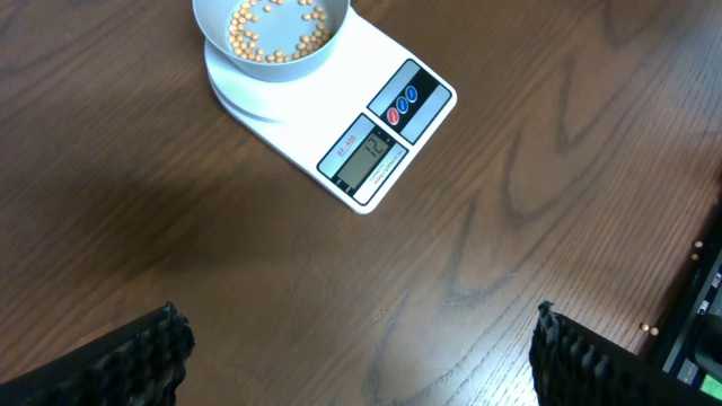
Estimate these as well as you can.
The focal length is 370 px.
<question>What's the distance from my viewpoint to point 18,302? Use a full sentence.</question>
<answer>Relative to the camera, point 18,302 sits at a depth of 29.9 centimeters.</answer>
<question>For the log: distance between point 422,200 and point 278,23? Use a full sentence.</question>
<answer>A straight line from point 422,200 to point 278,23 would be 20.4 centimeters long.</answer>
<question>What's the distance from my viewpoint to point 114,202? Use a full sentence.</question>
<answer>From the lens, point 114,202 is about 32.2 centimeters away.</answer>
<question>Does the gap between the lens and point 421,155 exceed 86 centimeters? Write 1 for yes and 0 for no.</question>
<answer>0</answer>
